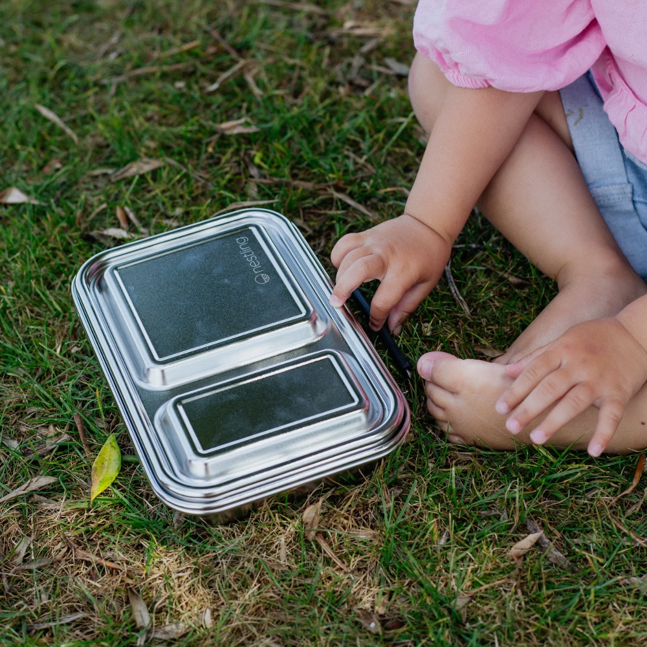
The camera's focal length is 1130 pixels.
The scene depth at the bento box lid is 0.680 m.
Comparing how far the spot at 35,554 and the spot at 61,87 are from the camera, the nearer is the spot at 35,554.
In this image, the depth of the spot at 529,492 is roughly 0.667 m.
Along the camera's viewing axis, the spot at 296,420 is 0.645 m out.
